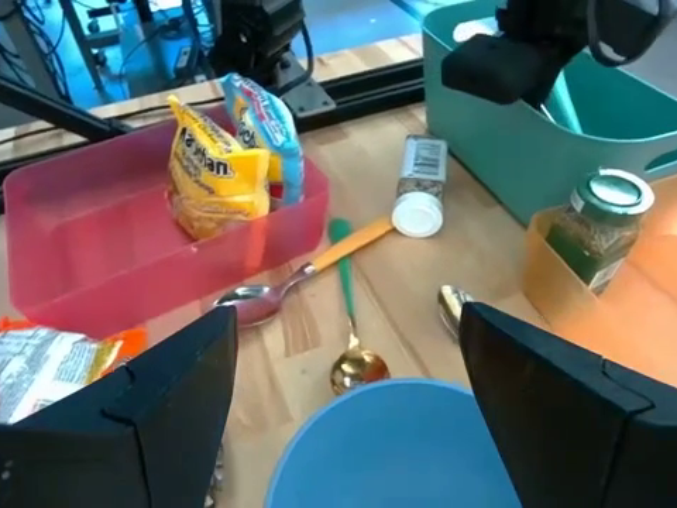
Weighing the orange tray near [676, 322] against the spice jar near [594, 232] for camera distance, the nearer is the spice jar.
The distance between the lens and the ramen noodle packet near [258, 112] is 39 centimeters.
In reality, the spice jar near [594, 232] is 5 centimeters wide.
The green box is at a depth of 39 centimeters.
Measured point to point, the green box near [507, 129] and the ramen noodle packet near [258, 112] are 21 centimeters apart.
